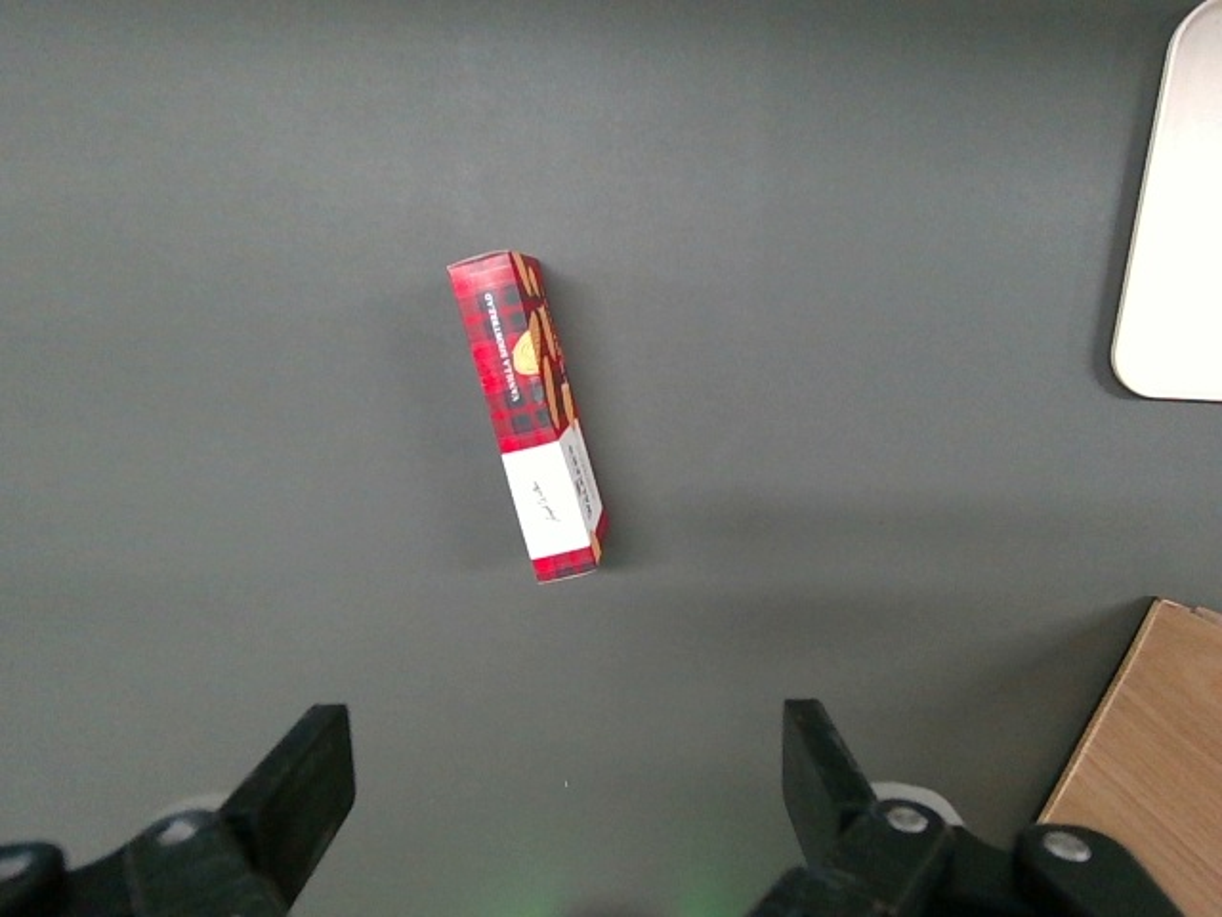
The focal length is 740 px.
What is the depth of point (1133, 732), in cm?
55.9
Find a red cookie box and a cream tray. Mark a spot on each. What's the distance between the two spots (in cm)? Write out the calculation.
Red cookie box: pixel (529, 413), depth ≈ 47.6 cm
Cream tray: pixel (1177, 230), depth ≈ 52.0 cm
Gap across the image ≈ 47.0 cm
Depth gap = 52.0 − 47.6 = 4.4 cm
Distance = √(gap across the image² + depth gap²) = √(47.0² + 4.4²) = 47.2 cm
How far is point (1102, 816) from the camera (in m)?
0.564
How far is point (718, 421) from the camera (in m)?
0.567
